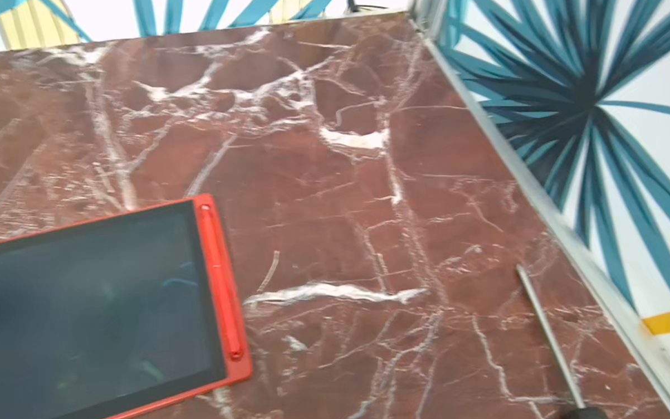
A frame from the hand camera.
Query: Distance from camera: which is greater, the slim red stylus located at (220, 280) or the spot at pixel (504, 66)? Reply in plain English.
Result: The spot at pixel (504, 66) is the more distant one.
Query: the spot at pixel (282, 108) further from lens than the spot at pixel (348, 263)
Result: yes
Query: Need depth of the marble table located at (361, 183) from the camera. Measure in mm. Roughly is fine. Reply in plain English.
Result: 333 millimetres.
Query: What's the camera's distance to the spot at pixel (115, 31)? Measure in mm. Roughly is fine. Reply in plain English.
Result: Maybe 441 millimetres.
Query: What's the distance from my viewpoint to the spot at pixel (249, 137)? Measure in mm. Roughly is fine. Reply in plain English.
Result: It's roughly 353 millimetres from the lens.
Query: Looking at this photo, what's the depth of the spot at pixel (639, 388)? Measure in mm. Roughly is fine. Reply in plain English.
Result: The spot at pixel (639, 388) sits about 250 millimetres away.
